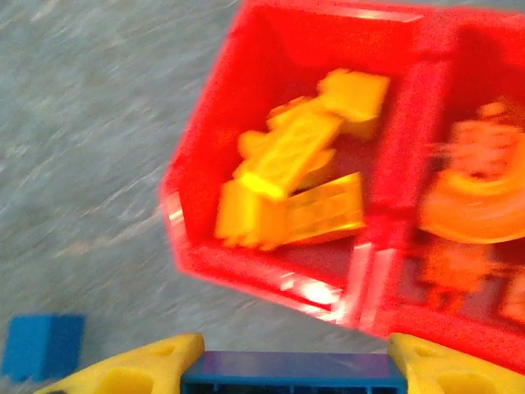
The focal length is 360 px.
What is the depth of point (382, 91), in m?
0.24
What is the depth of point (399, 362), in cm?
8.0
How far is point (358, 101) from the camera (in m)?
0.24
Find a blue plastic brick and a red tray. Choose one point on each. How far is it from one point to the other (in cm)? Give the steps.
Blue plastic brick: at (43, 342), depth ≈ 23.5 cm
Red tray: at (452, 59), depth ≈ 18.9 cm
Offset across the image ≈ 30.0 cm
Depth offset = 23.5 − 18.9 = 4.6 cm
Distance = √(offset across the image² + depth offset²) = √(30.0² + 4.6²) = 30.4 cm
